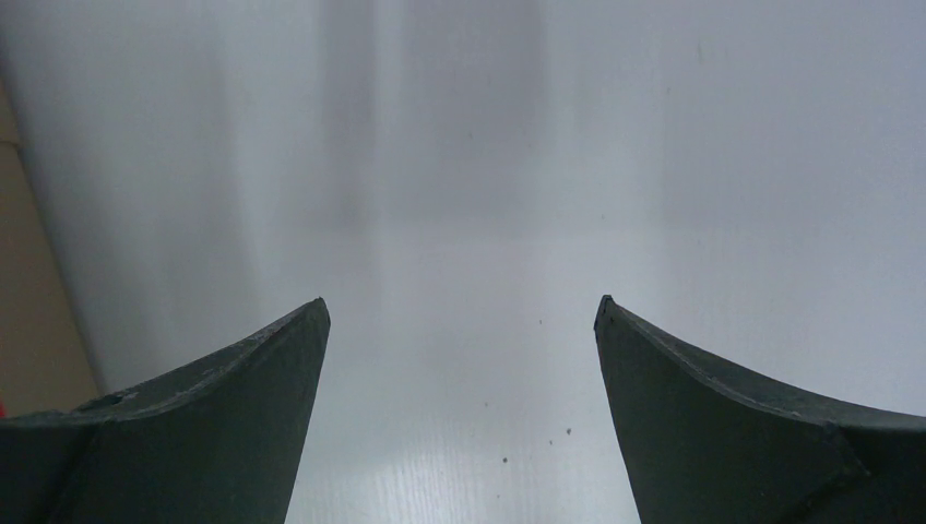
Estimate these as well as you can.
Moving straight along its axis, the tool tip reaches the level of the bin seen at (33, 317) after 1.5 centimeters.
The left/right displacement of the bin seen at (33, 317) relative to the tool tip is 16.4 centimeters left.
